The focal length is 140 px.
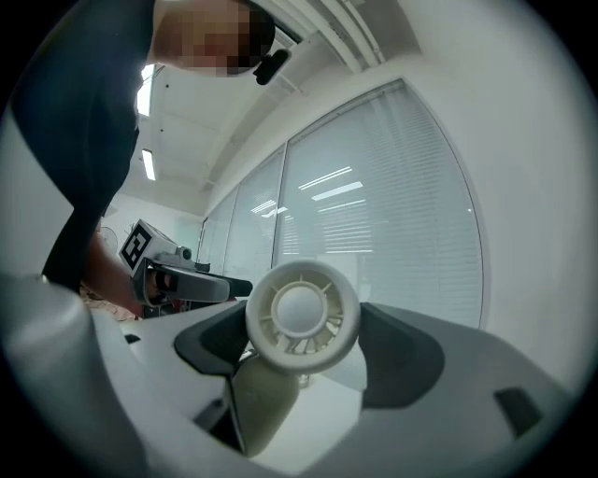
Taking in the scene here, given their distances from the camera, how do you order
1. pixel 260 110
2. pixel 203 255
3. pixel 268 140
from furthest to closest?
pixel 203 255
pixel 260 110
pixel 268 140

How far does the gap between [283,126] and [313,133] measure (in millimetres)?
610

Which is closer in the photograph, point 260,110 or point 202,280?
point 202,280

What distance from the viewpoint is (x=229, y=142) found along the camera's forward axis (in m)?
2.37

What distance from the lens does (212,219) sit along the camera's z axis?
2.79 meters

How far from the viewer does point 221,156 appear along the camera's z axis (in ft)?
8.86

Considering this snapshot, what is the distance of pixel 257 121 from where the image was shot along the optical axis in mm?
2019

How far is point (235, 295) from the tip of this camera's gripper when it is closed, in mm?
128

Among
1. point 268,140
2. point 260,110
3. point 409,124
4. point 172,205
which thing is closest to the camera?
point 409,124

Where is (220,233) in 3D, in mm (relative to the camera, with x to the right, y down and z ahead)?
(-1299, -5, 2056)

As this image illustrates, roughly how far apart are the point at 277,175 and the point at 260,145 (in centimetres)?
91.2

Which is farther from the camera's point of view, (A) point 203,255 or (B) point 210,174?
(B) point 210,174

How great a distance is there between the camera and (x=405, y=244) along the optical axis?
0.47 metres

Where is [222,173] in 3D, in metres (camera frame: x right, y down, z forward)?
(-1.982, -1.534, 3.107)

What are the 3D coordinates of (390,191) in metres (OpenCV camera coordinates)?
(0.385, -0.185, 0.544)

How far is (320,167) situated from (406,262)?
0.73 m

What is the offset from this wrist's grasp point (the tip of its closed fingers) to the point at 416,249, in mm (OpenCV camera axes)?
(430, 5, 330)

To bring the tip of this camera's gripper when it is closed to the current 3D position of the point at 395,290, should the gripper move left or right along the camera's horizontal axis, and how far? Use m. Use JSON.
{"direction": "right", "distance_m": 0.363}

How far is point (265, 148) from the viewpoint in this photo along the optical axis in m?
1.52

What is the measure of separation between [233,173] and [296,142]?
5.635 ft

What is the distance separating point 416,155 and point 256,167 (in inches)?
63.00

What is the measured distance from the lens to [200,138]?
2.13 metres

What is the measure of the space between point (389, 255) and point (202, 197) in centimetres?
492.5

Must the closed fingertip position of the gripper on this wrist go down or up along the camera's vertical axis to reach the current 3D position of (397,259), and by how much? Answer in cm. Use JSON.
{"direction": "down", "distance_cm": 4.3}

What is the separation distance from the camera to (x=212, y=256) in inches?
83.36

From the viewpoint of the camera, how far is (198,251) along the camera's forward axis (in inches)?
136.97
